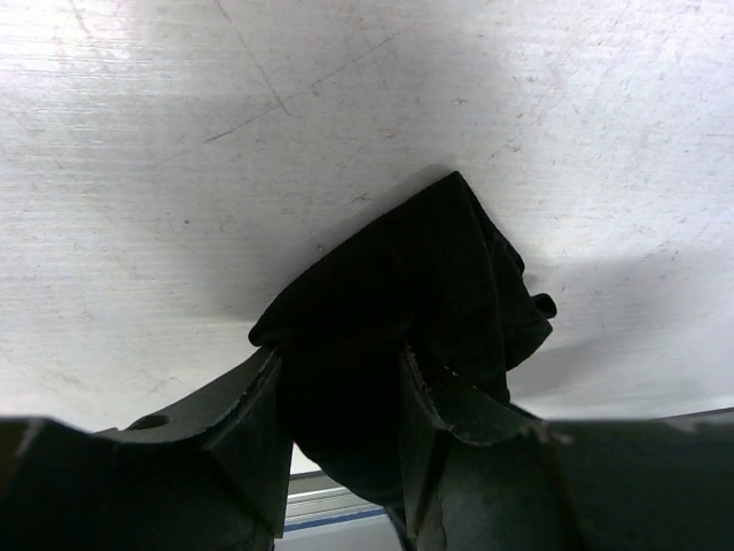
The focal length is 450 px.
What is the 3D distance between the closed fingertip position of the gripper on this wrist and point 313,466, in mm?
142

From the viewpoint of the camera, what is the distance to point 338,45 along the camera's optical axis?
0.092 m

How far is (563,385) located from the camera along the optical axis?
0.241m

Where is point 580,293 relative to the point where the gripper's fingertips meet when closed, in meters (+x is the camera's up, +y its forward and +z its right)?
(0.012, 0.029, 0.091)

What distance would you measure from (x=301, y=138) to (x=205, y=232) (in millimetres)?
37

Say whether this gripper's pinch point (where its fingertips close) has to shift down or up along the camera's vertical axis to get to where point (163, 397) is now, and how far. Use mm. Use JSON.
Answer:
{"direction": "down", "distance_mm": 28}

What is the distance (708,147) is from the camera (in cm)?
13.4

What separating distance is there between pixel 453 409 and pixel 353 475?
0.255ft

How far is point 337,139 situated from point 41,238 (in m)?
0.077

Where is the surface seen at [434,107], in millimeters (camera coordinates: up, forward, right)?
(41, 106, 16)

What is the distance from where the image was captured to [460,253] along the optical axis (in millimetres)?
129

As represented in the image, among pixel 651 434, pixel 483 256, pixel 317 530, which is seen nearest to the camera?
pixel 651 434

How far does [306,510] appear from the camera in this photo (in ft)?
1.027

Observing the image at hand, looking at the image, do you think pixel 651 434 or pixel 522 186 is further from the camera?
pixel 522 186

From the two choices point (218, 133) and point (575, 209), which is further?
point (575, 209)

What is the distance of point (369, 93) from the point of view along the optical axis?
0.101 m

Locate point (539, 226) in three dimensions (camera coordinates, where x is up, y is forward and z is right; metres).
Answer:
(0.017, 0.144, 0.056)

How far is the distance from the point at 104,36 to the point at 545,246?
0.439ft

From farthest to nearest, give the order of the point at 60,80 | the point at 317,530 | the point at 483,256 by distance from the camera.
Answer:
the point at 317,530 → the point at 483,256 → the point at 60,80

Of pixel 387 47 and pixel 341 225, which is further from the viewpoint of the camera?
pixel 341 225

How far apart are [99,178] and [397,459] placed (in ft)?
0.381

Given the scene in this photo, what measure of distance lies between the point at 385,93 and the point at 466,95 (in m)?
0.020

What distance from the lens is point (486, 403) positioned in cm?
8.3

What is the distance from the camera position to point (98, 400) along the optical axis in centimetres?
16.4

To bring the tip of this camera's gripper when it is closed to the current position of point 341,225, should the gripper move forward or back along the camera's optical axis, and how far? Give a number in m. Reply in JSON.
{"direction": "back", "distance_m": 0.022}

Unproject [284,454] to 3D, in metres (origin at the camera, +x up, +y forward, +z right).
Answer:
(-0.046, 0.118, -0.021)

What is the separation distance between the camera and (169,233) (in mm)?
117
